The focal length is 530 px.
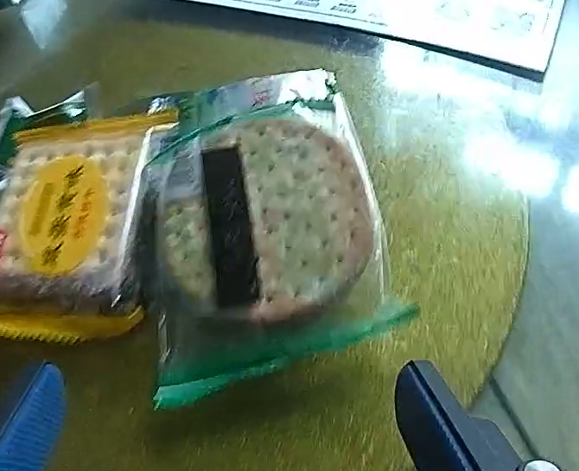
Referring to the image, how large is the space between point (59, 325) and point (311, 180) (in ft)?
0.330

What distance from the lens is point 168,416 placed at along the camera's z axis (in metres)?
0.169

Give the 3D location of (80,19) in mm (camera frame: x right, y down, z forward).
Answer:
(-146, -155, 338)

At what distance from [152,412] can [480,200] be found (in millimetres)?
143

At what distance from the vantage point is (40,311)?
17.3 centimetres

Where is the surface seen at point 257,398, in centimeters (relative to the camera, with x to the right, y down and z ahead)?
(-1.0, 5.3, 16.8)

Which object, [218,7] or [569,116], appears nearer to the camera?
[569,116]

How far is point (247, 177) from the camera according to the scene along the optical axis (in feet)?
0.578

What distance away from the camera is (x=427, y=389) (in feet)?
0.326

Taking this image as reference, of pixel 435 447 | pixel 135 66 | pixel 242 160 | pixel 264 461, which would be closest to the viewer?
pixel 435 447

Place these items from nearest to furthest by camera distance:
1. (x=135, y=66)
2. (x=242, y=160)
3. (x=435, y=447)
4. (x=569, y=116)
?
(x=435, y=447)
(x=242, y=160)
(x=569, y=116)
(x=135, y=66)

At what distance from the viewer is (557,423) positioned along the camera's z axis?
0.154 m

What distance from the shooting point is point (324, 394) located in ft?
0.543

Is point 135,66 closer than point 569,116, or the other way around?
point 569,116

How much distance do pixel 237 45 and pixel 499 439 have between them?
0.803ft

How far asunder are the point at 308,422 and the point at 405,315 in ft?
0.147

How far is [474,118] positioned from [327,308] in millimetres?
117

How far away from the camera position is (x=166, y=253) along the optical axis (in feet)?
0.565

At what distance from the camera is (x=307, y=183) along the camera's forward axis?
17.2 centimetres

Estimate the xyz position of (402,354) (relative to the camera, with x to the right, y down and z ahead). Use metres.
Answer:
(0.037, 0.039, 0.168)

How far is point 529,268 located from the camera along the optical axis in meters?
0.181

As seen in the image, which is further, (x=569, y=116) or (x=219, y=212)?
(x=569, y=116)
